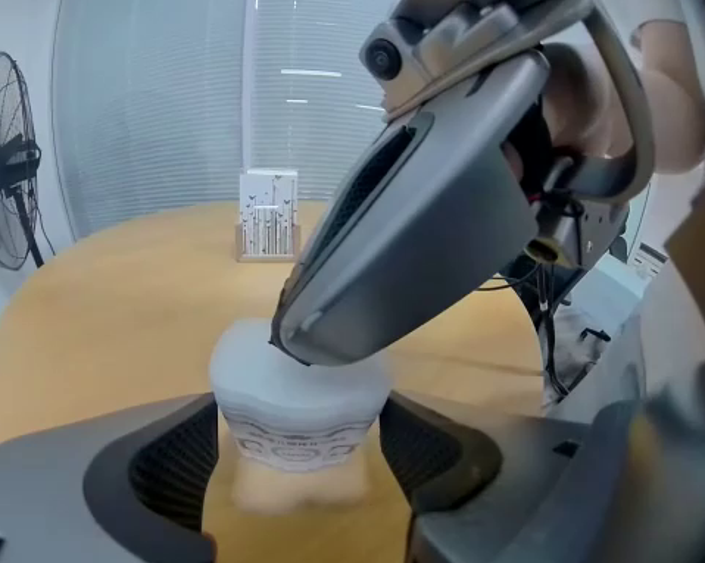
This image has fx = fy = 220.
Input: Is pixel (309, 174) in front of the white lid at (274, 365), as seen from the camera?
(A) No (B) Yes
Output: (A) No
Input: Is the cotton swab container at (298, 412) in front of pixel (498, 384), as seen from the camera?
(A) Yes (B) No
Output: (A) Yes
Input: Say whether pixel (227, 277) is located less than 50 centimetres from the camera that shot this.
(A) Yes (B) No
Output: (A) Yes
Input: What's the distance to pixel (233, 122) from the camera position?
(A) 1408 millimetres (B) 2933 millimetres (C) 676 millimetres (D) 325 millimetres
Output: (C) 676 millimetres
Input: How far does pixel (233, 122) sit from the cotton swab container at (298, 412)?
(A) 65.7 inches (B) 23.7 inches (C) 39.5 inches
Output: (C) 39.5 inches
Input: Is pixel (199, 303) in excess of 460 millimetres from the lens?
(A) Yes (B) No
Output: (B) No
